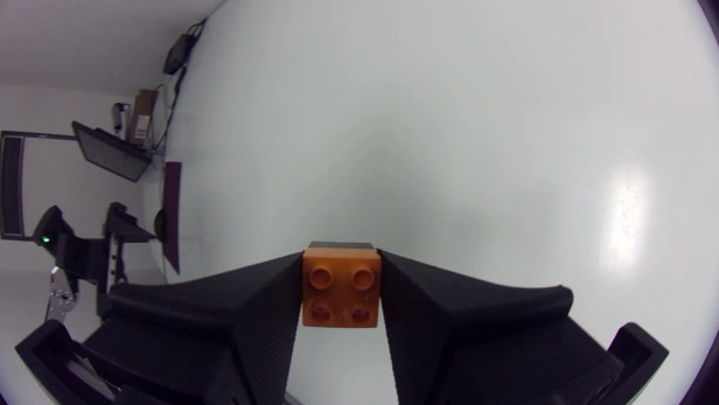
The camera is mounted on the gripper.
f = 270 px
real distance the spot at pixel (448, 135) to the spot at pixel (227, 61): 54.4cm
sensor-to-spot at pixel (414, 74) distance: 23.5cm
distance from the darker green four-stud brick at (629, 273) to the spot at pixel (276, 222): no darker green four-stud brick in view
